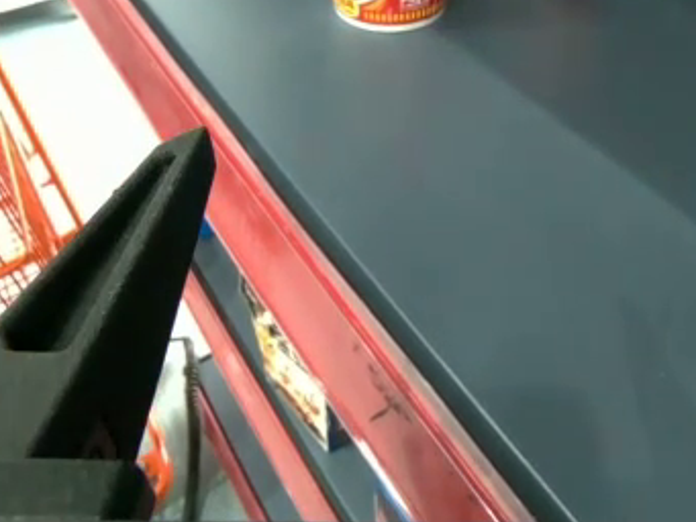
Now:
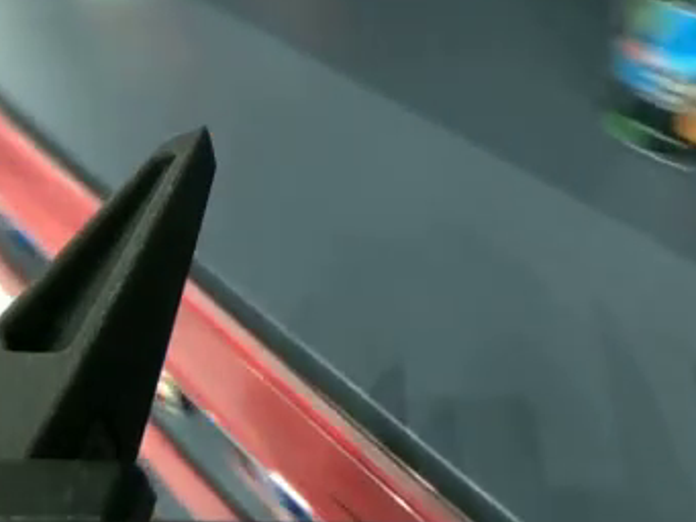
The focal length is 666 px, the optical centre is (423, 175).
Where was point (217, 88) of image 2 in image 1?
[481, 163]
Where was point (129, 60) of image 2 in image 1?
[383, 111]
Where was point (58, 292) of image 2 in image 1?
on the gripper
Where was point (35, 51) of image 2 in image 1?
[285, 87]
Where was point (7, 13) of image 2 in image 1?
[256, 36]
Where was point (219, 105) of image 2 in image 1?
[485, 185]
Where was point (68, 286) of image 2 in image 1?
on the gripper
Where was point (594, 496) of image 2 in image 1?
out of view
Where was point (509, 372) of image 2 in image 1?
out of view
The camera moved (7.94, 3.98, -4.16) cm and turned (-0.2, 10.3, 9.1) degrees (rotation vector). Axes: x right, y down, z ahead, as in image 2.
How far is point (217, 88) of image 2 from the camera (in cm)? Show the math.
Same point in image 1: (481, 163)
Lens distortion: small
With the camera's turn undone = (481, 163) rotated by (0.2, -10.3, -9.1) degrees = (359, 161)
Shift in x = 359 - 217 = 142 px
Pixels from centre = 359 - 423 = -64 px
Depth = (focal length · move right - pixels from centre · move ahead) / shift = (666 · 7.94 - (-64) · (-4.16)) / 142 = (5288.04 - 266.24) / 142 = 5021.8 / 142 = 35.4 cm
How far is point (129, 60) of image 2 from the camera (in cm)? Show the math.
Same point in image 1: (383, 111)
Lens distortion: small
With the camera's turn undone = (383, 111) rotated by (0.2, -10.3, -9.1) degrees = (250, 124)
Shift in x = 250 - 129 = 121 px
Pixels from centre = 250 - 423 = -173 px
Depth = (focal length · move right - pixels from centre · move ahead) / shift = (666 · 7.94 - (-173) · (-4.16)) / 121 = (5288.04 - 719.68) / 121 = 4568.36 / 121 = 37.8 cm
